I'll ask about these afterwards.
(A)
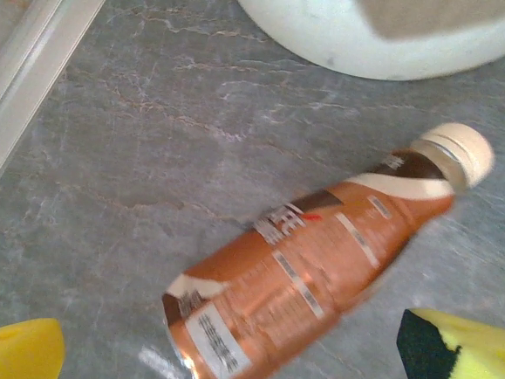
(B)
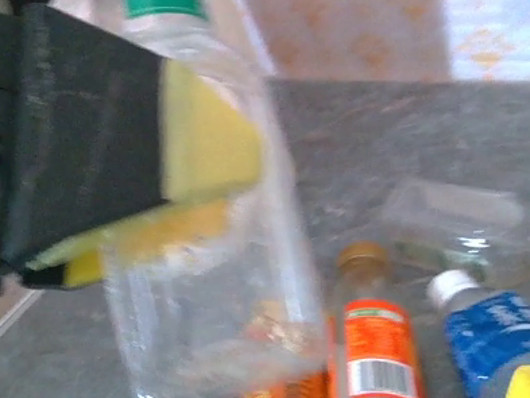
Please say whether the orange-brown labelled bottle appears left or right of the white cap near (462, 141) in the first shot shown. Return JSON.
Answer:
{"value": "left"}
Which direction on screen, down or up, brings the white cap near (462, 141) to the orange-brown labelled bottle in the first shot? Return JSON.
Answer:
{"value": "down"}
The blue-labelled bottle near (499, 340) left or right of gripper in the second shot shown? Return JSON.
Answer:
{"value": "right"}
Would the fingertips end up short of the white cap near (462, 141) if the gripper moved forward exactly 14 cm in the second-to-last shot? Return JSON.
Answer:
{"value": false}
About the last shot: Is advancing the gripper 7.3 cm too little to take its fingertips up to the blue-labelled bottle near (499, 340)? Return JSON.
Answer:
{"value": true}
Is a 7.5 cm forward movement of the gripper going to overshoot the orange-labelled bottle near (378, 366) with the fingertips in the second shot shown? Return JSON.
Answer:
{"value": false}
